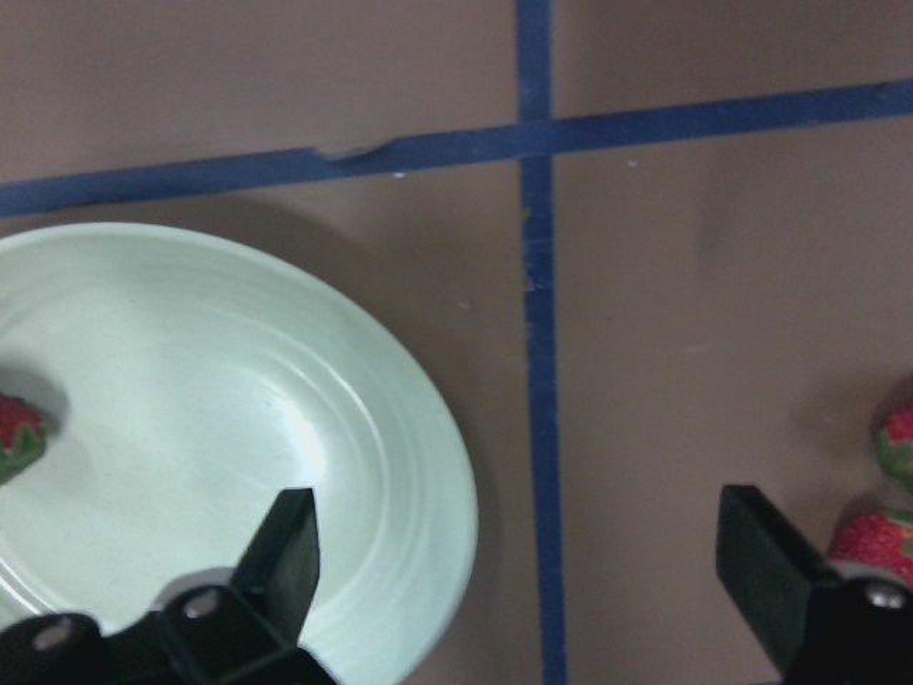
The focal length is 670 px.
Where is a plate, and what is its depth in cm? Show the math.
Pixel: (204, 378)
Opposite edges: (48, 420), (473, 491)
Size in the image = √((473 − 48)² + (491 − 420)²) = 431 px
True size ≈ 13.7 cm
Depth = focal length × true size / size in the image = 670 × 13.7 / 431 = 21.3 cm
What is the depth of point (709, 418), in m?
0.229
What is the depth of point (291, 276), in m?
0.180
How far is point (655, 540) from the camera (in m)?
0.247
